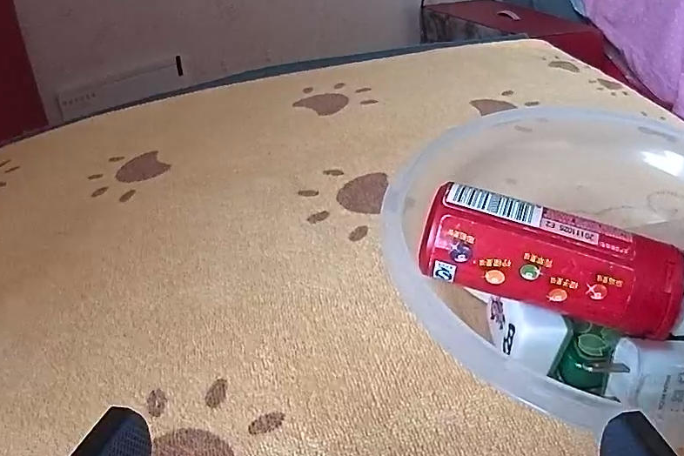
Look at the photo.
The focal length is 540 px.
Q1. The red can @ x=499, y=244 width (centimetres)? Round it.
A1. 3 centimetres

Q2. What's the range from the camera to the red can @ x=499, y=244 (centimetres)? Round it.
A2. 17 centimetres

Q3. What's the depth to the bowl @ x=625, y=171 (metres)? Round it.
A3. 0.30 metres

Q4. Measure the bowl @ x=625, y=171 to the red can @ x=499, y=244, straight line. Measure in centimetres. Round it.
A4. 18 centimetres

